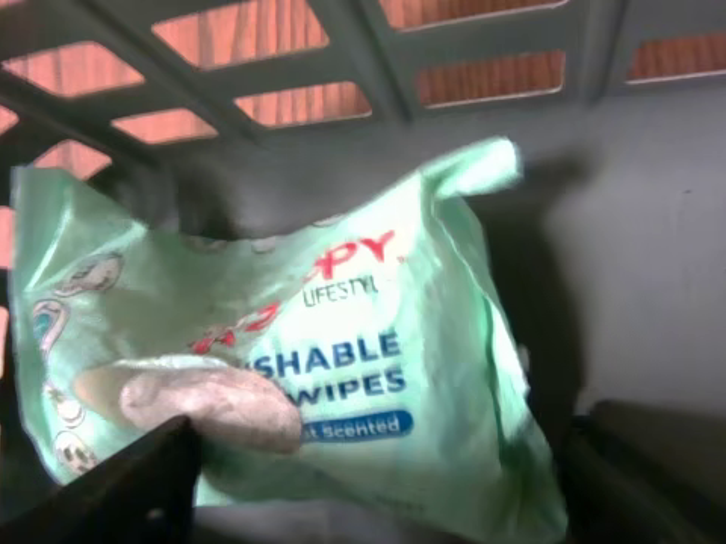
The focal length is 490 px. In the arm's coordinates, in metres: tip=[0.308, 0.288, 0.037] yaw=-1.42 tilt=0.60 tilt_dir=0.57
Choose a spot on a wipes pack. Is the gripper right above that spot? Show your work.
Wipes pack: pixel (327, 316)
Going straight down, the gripper lands at: (371, 446)
Error right in the picture ~ -0.002 m
Error up in the picture ~ 0.025 m
Picture right, in the arm's axes = (cos(yaw), sin(yaw)) = (cos(-1.42), sin(-1.42)) = (0.150, -0.989)
Picture up, in the arm's axes = (-sin(yaw), cos(yaw)) = (0.989, 0.150)
Move = error right * picture right + error up * picture up = -0.002 * (0.150, -0.989) + 0.025 * (0.989, 0.150) = (0.024, 0.006) m
Target = tip + move = (0.308, 0.288) + (0.024, 0.006) = (0.332, 0.294) m
Length of the move = sqrt(0.024**2 + 0.006**2) = 0.025 m
Lined up (within 0.02 m)? 0.025 >= 0.02, so no
